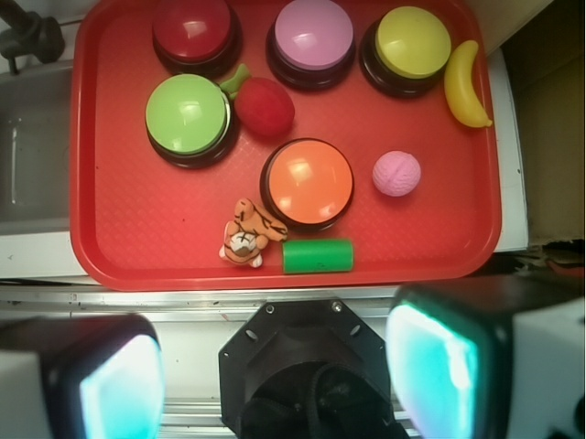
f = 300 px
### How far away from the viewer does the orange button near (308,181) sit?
0.258 m.

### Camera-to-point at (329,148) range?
0.260 m.

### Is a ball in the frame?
Yes.

